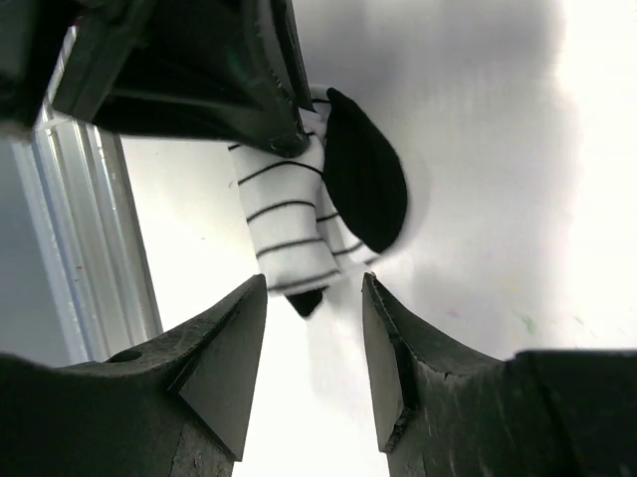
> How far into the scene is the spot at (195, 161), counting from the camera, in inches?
approx. 8.3 inches
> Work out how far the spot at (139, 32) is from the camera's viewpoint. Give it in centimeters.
approx. 8.0 centimeters
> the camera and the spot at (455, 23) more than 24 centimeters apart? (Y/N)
N
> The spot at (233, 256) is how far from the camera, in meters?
approx. 0.216 meters
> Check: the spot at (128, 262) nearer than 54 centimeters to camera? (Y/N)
Y
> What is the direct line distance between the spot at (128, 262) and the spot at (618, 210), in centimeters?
approx. 26.0 centimeters
